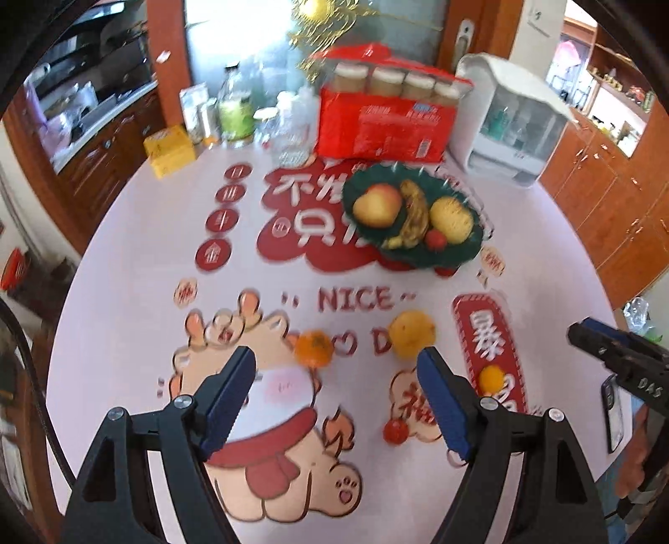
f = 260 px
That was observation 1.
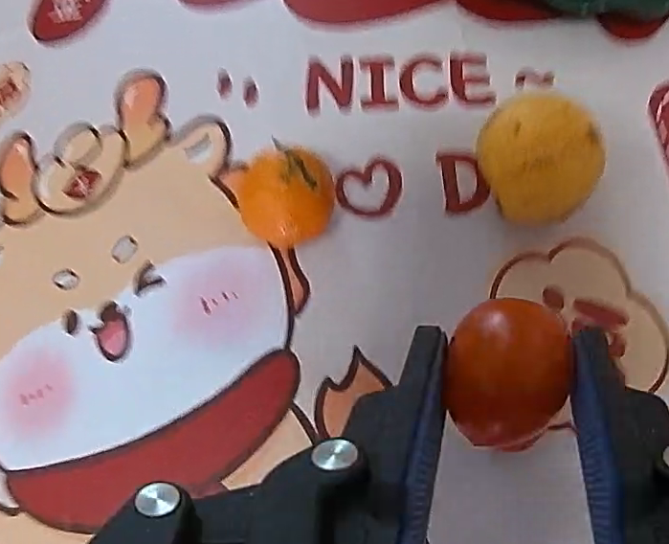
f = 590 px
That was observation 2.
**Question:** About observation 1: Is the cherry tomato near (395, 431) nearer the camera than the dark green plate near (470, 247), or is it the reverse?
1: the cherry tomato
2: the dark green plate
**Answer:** 1

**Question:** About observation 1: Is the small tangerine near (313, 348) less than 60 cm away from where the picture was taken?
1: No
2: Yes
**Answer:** 2

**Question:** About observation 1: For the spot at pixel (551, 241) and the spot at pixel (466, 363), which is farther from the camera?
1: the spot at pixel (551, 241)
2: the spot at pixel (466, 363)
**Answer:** 1

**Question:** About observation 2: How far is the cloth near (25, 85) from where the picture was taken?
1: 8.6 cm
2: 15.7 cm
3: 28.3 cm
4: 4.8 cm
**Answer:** 3

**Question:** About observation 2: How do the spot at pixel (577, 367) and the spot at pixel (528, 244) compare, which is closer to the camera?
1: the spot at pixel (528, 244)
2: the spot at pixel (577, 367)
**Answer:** 2

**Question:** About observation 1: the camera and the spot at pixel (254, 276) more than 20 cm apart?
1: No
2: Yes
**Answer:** 2

